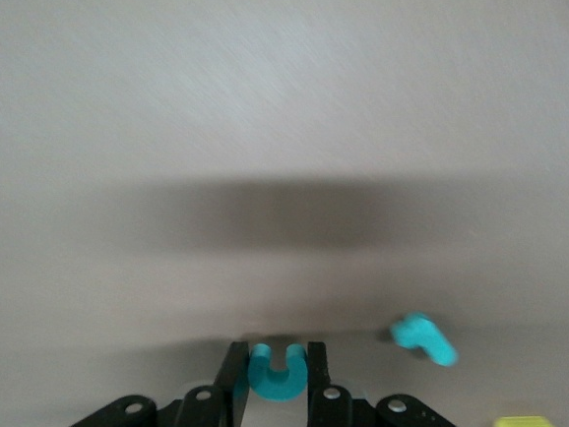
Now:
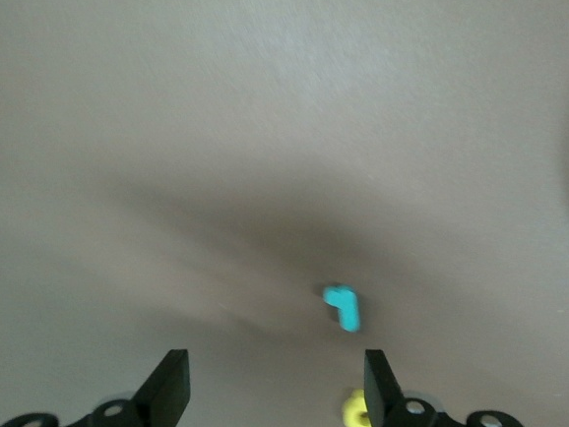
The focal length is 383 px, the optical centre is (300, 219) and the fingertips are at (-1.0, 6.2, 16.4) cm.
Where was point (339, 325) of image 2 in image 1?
[432, 362]
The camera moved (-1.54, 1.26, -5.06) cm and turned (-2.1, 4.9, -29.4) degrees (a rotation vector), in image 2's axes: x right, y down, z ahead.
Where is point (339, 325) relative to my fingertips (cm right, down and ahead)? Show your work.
Same point in image 1: (432, 362)
Lens distortion: small
Corrected for the turn = (432, 362) rotated by (2.1, -4.9, 29.4) degrees = (316, 381)
Disparity in y = 381 − 325 = 56 px
Pixels from centre = 381 − 219 = 162 px
Depth = (focal length × move down − pixels from centre × move ahead) / disparity = (383 × 1.26 − 162 × (-5.06)) / 56 = (482.58 − (-819.72)) / 56 = 1302.3 / 56 = 23.3 cm
Right of the camera = (x − centre x) × depth / focal length = (339 − 300) × 23.3 / 383 = 2.4 cm
Down from the camera = (y − centre y) × depth / focal length = (325 − 219) × 23.3 / 383 = 6.4 cm
Offset = (right, down, depth) − fingertips = (2.4, 6.4, 23.3) − (-1.0, 6.2, 16.4) = (3.4, 0.2, 6.9) cm
Would the fingertips close on that exact spot? no
